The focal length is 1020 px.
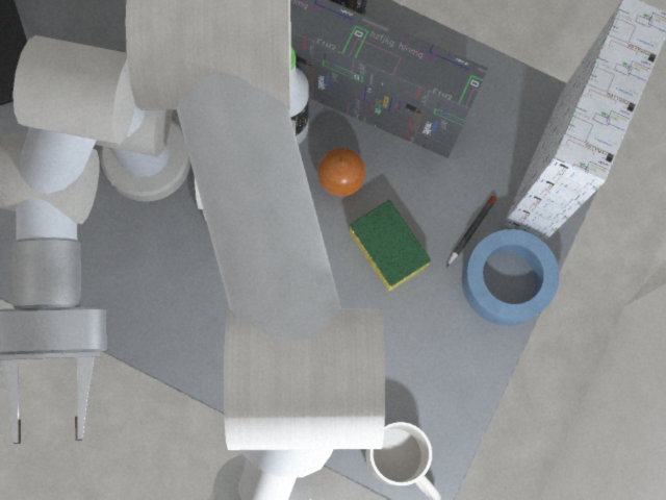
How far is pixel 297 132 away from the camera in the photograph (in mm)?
1299

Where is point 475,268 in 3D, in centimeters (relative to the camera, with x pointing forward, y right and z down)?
(126.6, 17.6, 2.3)

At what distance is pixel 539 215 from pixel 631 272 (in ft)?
3.457

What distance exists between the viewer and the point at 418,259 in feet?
4.193

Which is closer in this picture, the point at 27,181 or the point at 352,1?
the point at 27,181

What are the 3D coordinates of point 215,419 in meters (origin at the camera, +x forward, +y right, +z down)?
(2.115, -0.243, 0.351)

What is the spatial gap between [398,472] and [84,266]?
47.3 centimetres

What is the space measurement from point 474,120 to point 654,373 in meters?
0.636

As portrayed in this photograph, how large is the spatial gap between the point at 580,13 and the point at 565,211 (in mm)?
1292

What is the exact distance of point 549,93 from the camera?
1.372 meters

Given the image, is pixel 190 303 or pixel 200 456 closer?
pixel 190 303

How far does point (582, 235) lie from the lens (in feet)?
7.293

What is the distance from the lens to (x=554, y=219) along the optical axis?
122.6cm

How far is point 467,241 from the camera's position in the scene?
1316 millimetres

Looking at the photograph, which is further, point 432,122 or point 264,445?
point 432,122

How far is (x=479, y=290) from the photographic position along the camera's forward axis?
126.0 cm

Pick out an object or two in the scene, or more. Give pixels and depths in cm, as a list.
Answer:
- sponge (389, 245): 128.1 cm
- box (383, 74): 118.3 cm

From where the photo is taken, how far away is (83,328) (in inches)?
43.65
